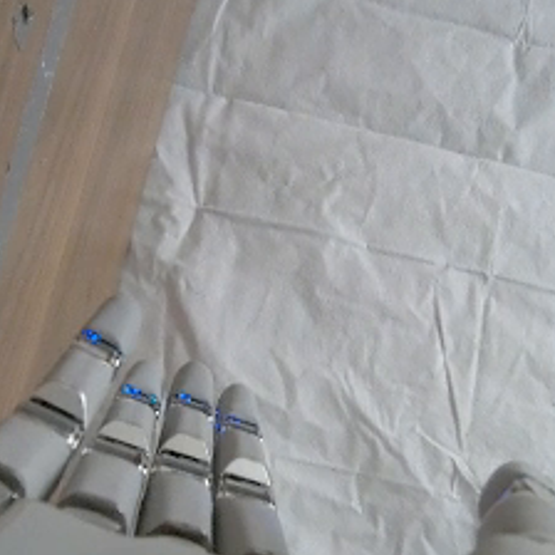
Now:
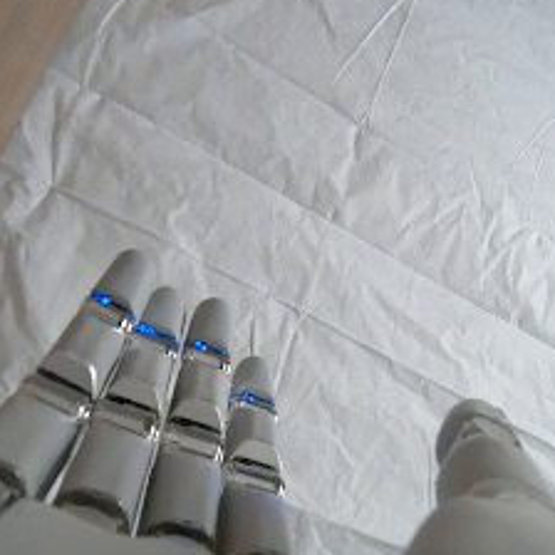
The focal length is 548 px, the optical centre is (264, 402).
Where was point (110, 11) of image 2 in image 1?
[221, 4]
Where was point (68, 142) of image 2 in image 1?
[204, 157]
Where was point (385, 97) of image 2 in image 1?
out of view
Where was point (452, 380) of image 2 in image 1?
out of view
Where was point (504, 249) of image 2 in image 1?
out of view
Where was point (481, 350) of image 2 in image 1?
out of view
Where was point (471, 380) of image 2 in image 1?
out of view
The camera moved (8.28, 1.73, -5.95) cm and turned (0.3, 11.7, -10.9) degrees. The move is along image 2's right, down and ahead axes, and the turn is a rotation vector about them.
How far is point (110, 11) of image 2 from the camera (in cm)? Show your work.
In image 1: (221, 4)
Lens distortion: small, but non-square pixels can throw off triangulation
Estimated depth ≈ 58.8 cm
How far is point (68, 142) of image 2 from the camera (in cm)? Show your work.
In image 1: (204, 157)
Lens distortion: small, but non-square pixels can throw off triangulation
Estimated depth ≈ 56.9 cm
